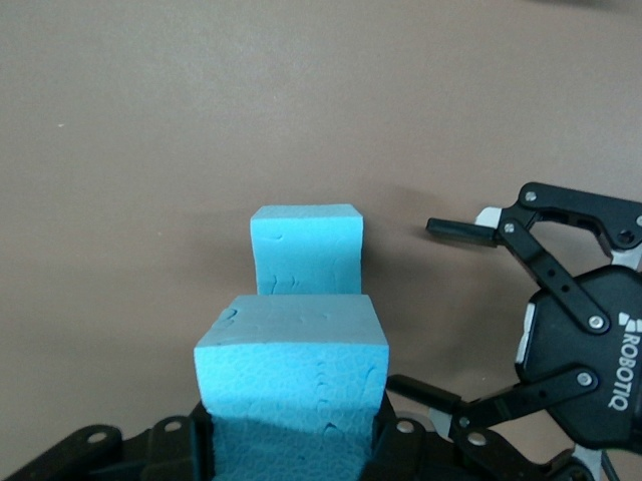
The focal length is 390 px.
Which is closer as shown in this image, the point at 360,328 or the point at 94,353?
the point at 360,328

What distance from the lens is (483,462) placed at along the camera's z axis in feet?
0.320

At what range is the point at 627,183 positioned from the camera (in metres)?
0.267

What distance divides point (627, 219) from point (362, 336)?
5.74 inches

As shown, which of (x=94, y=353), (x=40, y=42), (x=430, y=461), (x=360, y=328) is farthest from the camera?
(x=94, y=353)

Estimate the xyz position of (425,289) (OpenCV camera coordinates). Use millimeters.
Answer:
(72, 31, 275)

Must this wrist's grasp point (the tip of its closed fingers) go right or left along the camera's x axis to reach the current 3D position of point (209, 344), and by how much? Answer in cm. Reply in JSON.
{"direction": "left", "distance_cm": 2.5}

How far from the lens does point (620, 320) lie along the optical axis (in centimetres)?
17.0

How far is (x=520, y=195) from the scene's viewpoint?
201 mm

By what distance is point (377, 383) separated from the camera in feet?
0.393

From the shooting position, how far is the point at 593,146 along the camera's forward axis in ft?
0.855

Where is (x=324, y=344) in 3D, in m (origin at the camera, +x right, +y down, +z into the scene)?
(0.000, 0.030, 0.118)

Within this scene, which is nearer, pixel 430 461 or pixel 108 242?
pixel 430 461

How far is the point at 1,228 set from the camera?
0.248 meters

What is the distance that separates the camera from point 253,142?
247 mm

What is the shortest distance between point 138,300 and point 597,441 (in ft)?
0.879

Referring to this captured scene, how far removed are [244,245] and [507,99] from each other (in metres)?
0.197

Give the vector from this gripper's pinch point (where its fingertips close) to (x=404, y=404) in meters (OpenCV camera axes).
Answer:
(0.070, 0.056, 0.122)

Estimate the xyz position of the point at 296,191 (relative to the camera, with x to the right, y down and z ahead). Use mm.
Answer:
(-18, -35, 255)

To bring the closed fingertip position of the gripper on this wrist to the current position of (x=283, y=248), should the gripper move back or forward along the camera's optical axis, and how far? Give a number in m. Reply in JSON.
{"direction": "forward", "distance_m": 0.038}

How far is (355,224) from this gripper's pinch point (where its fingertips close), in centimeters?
8.5

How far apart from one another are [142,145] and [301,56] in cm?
11.3

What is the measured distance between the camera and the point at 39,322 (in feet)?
0.863

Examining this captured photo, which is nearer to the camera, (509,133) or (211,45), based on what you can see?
(211,45)

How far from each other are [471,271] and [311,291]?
0.423ft

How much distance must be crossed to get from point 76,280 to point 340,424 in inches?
8.72

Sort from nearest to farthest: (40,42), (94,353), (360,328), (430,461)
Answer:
1. (430,461)
2. (360,328)
3. (40,42)
4. (94,353)
